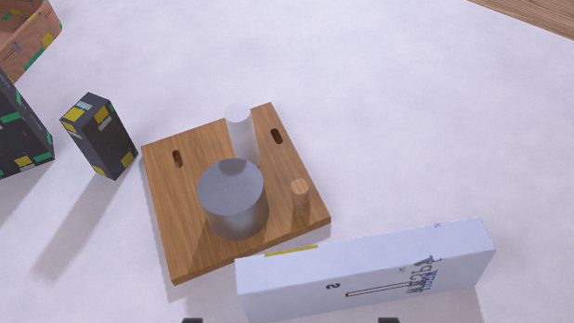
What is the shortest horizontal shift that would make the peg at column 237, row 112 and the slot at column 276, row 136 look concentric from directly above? 3.5 cm
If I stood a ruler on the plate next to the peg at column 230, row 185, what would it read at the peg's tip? 3.8 cm
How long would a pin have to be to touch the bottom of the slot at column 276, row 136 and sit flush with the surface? 0.8 cm
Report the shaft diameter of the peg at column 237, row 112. 2.0 cm
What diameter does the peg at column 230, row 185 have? 4.8 cm
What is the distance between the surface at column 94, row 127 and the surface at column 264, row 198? 14.5 cm
